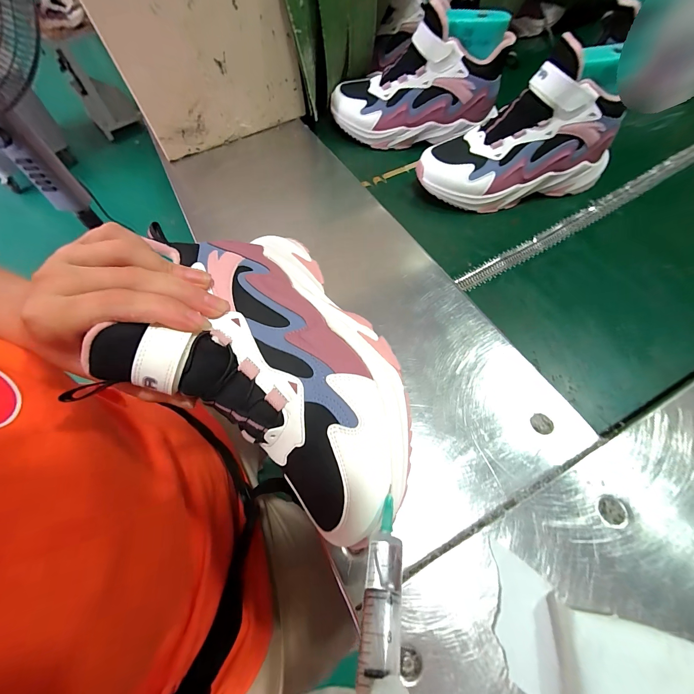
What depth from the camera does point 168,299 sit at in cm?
18.0

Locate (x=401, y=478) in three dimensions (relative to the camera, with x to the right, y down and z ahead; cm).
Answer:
(3.1, 7.4, 17.6)

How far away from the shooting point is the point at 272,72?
464mm

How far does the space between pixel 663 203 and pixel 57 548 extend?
0.721m

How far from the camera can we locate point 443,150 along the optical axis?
436 millimetres

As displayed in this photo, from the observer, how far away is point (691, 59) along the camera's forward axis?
18.98 inches

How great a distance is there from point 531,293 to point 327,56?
46.6cm

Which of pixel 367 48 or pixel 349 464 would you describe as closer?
pixel 349 464

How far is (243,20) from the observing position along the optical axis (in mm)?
406

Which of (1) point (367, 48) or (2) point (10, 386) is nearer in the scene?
(2) point (10, 386)

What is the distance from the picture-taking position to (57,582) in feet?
0.542

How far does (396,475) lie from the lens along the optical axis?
6.93 inches

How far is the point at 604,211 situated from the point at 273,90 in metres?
0.517

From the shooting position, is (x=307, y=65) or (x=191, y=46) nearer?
(x=191, y=46)

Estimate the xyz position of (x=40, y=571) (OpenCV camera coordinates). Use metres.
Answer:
(-0.159, 0.117, 0.162)

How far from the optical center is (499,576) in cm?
21.5

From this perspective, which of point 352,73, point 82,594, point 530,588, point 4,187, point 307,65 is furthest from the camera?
point 4,187

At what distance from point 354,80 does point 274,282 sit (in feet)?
1.609

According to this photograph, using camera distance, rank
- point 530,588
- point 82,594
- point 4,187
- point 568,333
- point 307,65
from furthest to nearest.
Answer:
point 4,187 > point 307,65 > point 568,333 > point 530,588 > point 82,594

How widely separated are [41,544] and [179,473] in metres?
0.144

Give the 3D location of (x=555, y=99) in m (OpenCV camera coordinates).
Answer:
(0.240, -0.285, 0.359)

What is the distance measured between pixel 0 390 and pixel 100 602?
0.133m

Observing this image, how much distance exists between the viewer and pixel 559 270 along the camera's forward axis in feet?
1.275
